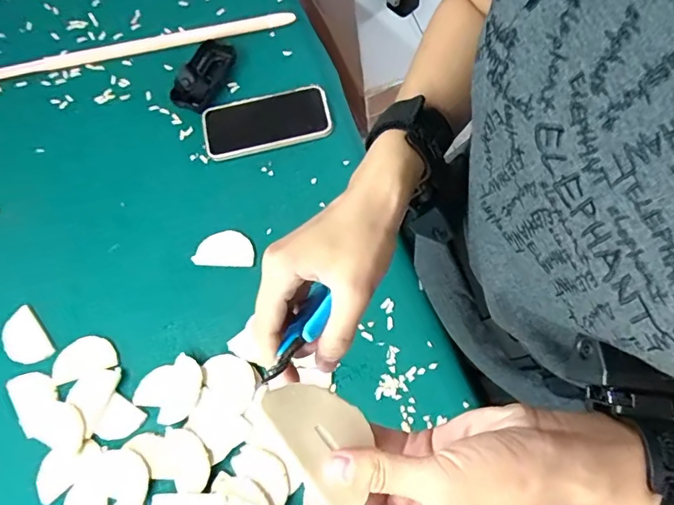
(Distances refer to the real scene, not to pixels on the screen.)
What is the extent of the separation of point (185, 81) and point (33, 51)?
258 mm

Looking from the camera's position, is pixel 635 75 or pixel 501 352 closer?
pixel 635 75

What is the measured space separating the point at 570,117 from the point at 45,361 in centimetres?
58.7

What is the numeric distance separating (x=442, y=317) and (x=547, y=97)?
25.2 centimetres

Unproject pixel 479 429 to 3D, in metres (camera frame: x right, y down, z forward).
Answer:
(0.074, 0.092, 0.227)

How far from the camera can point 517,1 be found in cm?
19.0

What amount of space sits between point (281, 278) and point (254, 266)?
0.297 metres

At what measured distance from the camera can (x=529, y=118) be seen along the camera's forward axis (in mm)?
195

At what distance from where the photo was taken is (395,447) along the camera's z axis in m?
0.236

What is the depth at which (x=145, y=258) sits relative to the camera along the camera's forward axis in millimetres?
578

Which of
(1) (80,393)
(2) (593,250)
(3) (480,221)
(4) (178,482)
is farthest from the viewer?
(1) (80,393)

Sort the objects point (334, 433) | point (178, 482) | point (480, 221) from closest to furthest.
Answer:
1. point (334, 433)
2. point (480, 221)
3. point (178, 482)

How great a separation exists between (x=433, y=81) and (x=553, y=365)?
0.693 ft

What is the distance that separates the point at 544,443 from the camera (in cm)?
19.9

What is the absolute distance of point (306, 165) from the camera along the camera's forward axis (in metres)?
0.585

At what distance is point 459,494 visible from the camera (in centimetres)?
19.0

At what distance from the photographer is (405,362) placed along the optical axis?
0.487 meters

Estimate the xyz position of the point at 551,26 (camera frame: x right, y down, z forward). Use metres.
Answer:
(0.088, -0.093, 0.177)

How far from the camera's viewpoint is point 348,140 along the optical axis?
59.1 centimetres

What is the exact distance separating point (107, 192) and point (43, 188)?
0.275ft

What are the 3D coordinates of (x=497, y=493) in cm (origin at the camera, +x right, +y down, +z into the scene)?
(7.0, 10.6, 19.0)

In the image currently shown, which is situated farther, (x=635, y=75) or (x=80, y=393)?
(x=80, y=393)

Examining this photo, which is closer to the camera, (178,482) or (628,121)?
(628,121)
